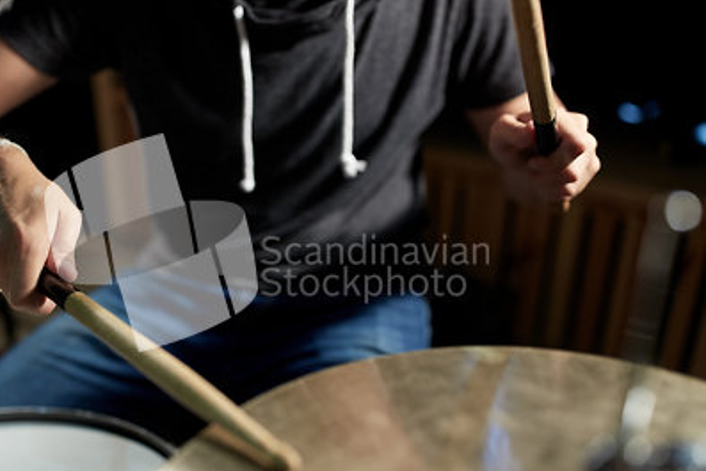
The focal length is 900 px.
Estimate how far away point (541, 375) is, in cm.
76.0
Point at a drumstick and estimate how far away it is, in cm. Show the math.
Pixel: (176, 379)
Edge pixels: (40, 276), (296, 470)
Span in the image = √((296 - 40)² + (470 - 276)²) = 321 px
Actual span ≈ 24.3 cm
Depth = focal length · actual span / span in the image = 900 · 24.3 / 321 = 68.1 cm
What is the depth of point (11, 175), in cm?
82.0
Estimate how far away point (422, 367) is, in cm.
76.9
